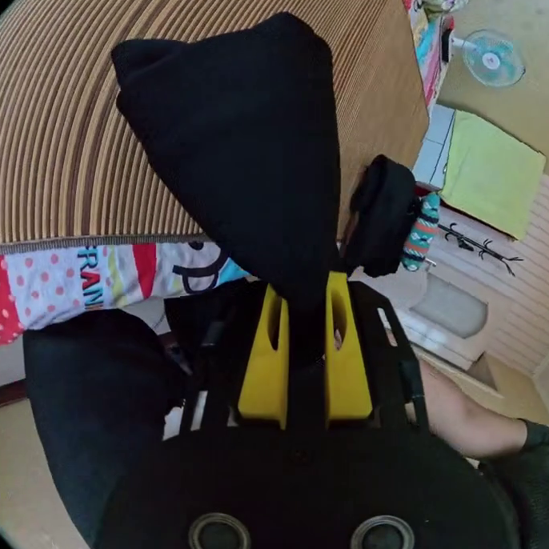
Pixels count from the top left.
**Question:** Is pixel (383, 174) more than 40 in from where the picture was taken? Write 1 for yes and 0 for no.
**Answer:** 0

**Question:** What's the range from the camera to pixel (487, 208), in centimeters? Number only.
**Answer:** 157.0

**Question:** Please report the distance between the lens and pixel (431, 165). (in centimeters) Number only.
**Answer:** 174.5

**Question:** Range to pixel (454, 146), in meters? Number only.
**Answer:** 1.571

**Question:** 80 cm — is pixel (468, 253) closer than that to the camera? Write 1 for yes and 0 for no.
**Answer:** 0

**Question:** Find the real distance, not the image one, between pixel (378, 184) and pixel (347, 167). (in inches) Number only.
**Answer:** 6.6

